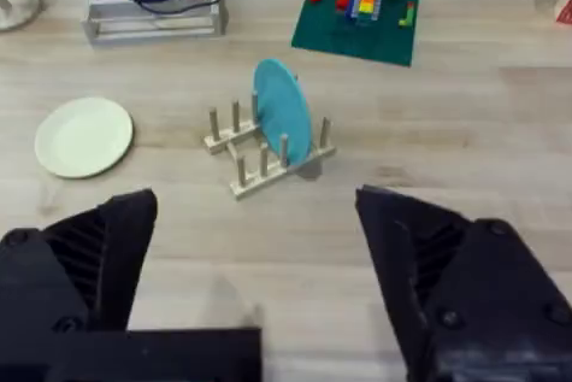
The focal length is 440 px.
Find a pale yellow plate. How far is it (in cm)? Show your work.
Pixel: (83, 139)
Opposite edges: (35, 137), (131, 137)
Apparent span = 131 − 35 = 96 px
Actual span ≈ 11.6 cm
Distance from the camera = focal length × actual span ÷ apparent span = 440 × 11.6 ÷ 96 = 53.2 cm
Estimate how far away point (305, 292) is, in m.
0.430
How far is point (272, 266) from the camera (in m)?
0.444
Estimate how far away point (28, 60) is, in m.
0.602
